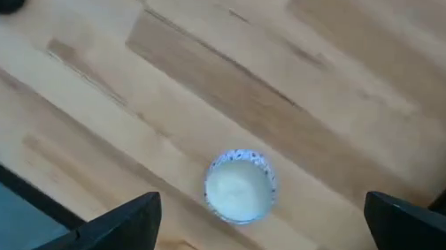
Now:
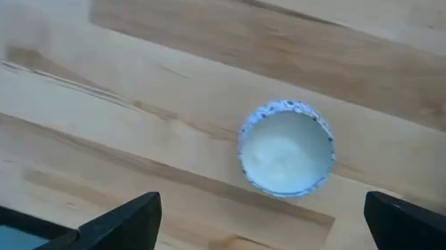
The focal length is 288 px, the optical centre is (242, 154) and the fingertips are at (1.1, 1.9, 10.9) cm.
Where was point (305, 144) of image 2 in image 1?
[255, 188]
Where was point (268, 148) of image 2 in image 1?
[228, 182]
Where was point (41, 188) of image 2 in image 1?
[34, 154]
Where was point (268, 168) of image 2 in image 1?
[224, 196]
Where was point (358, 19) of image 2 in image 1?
[320, 112]
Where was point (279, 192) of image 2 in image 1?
[227, 217]
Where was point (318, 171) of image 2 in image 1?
[259, 210]
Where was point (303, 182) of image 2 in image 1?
[246, 214]
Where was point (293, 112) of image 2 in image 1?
[252, 163]
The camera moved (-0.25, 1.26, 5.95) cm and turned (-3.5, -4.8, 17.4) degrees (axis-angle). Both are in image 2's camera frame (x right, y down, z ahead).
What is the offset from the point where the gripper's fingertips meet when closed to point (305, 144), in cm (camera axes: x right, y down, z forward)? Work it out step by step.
Match in image 1: (255, 188)
Lens distortion: small
With the camera's turn undone = (255, 188) rotated by (3.5, 4.8, -17.4) degrees = (286, 162)
Disparity in x = 286 - 305 = -19 px
Pixels from centre = 286 - 242 = 44 px
Depth = (focal length * move right - pixels from centre * move ahead) / disparity = (288 * (-0.25) - 44 * 5.95) / (-19) = (-72 - 261.8) / (-19) = -333.8 / (-19) = 17.6 cm
Right of the camera = (x - centre x) * depth / focal length = (305 - 242) * 17.6 / 288 = 3.9 cm
Down from the camera = (y - centre y) * depth / focal length = (144 - 154) * 17.6 / 288 = -0.6 cm
From the fingertips = (right, down, depth) - fingertips = (3.9, -0.6, 17.6) - (1.1, 1.9, 10.9) = (2.8, -2.5, 6.7) cm
If I closed now, would that point be between the fingertips? no
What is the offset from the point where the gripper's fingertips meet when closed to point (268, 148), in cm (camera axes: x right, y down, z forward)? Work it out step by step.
Match in image 1: (228, 182)
Lens distortion: small
With the camera's turn undone = (228, 182) rotated by (3.5, 4.8, -17.4) degrees = (258, 164)
Disparity in y = 164 - 148 = 16 px
Pixels from centre = 164 - 154 = 10 px
Depth = (focal length * move down - pixels from centre * move ahead) / disparity = (288 * 1.26 - 10 * 5.95) / 16 = (362.88 - 59.5) / 16 = 303.38 / 16 = 19.0 cm
Right of the camera = (x - centre x) * depth / focal length = (268 - 242) * 19.0 / 288 = 1.7 cm
Down from the camera = (y - centre y) * depth / focal length = (148 - 154) * 19.0 / 288 = -0.4 cm
From the fingertips = (right, down, depth) - fingertips = (1.7, -0.4, 19.0) - (1.1, 1.9, 10.9) = (0.6, -2.3, 8.1) cm
If I closed now, would that point be between the fingertips? no
